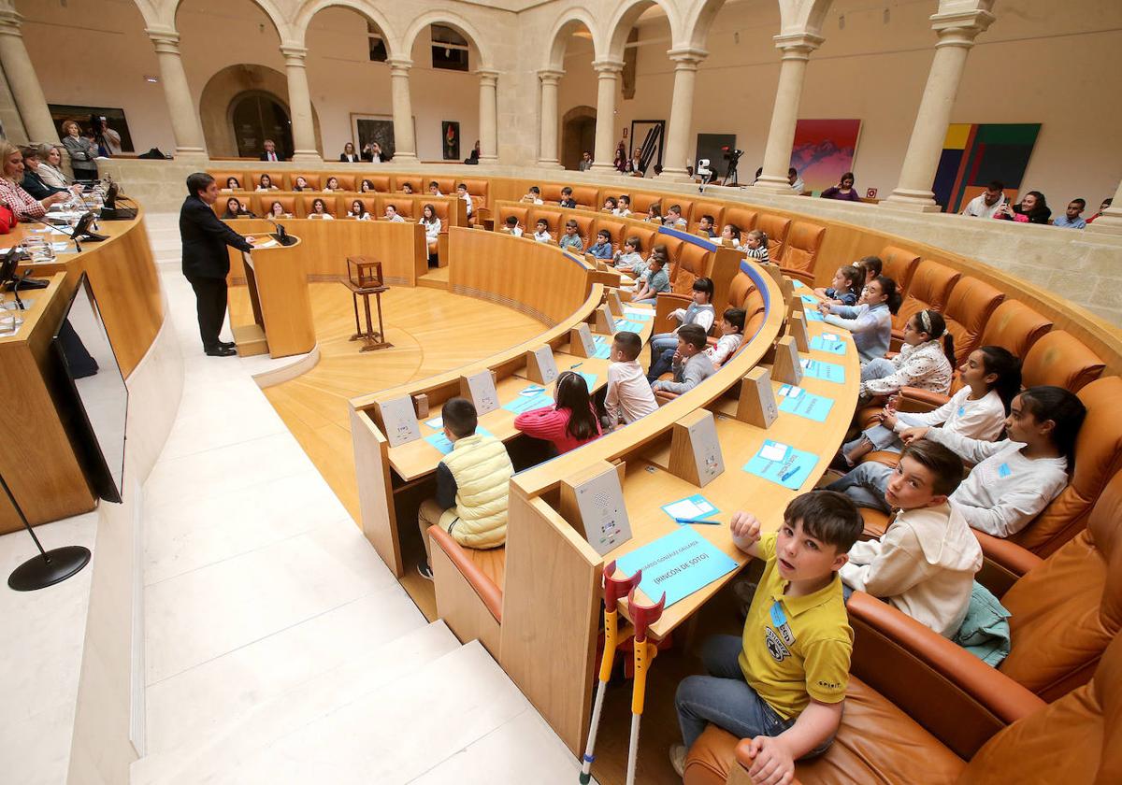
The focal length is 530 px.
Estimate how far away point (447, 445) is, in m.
2.521
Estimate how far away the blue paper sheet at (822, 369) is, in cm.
327.1
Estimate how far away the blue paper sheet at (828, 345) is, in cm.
376.6
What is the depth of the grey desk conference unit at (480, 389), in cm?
279.3
